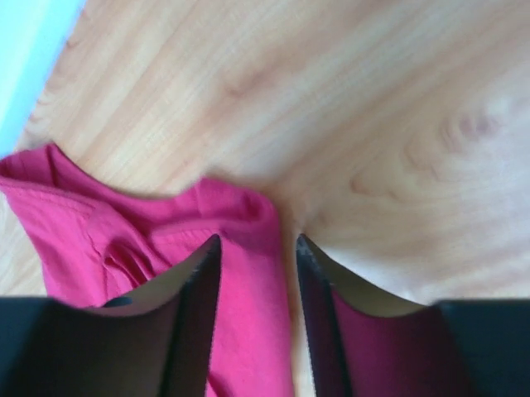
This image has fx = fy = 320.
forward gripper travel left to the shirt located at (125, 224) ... 3.3 cm
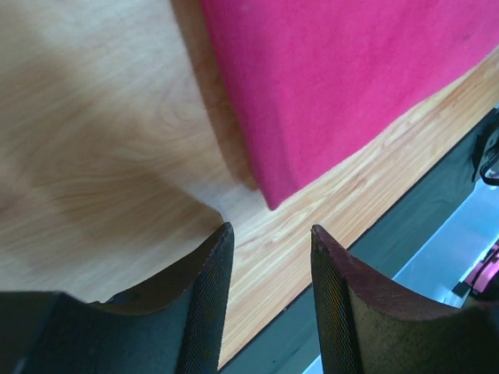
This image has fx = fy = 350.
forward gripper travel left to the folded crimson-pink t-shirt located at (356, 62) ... 4.1 cm
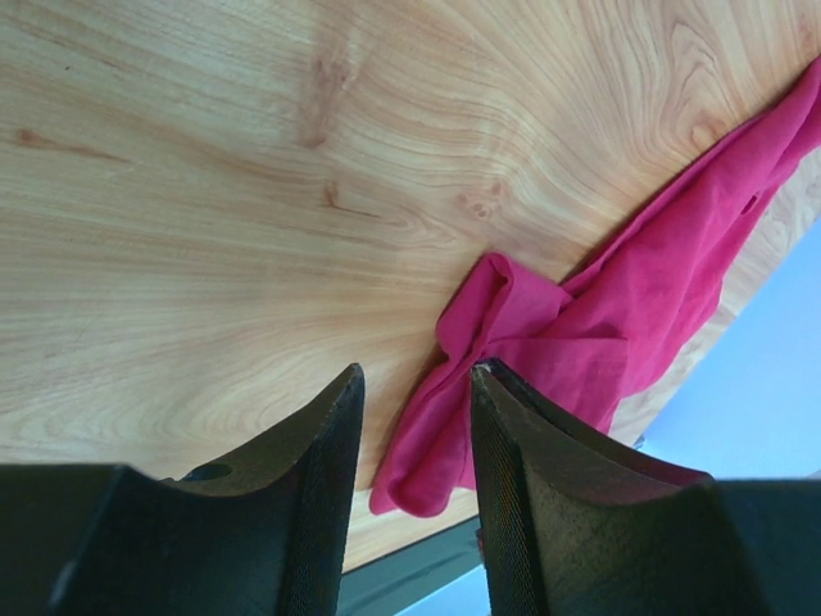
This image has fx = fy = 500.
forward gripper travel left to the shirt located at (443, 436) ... 4.0 cm
